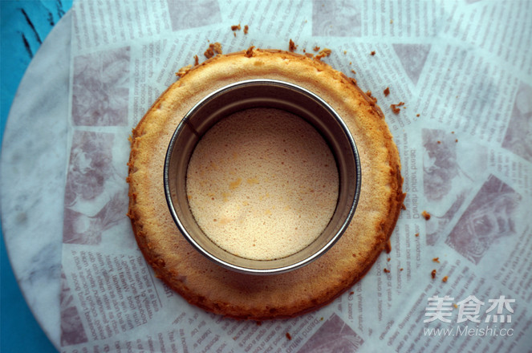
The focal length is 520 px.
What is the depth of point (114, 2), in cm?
40.1
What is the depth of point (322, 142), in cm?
37.6
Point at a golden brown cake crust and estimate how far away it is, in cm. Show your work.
Pixel: (296, 281)
Edge pixels: (135, 233), (397, 152)
Size in the image = sqrt((397 - 135)^2 + (233 - 152)^2) = 274 px
Real size: about 20.0 cm
Distance = focal length * real size / size in the image = 520 * 20.0 / 274 = 38.0 cm
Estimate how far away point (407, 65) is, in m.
0.398
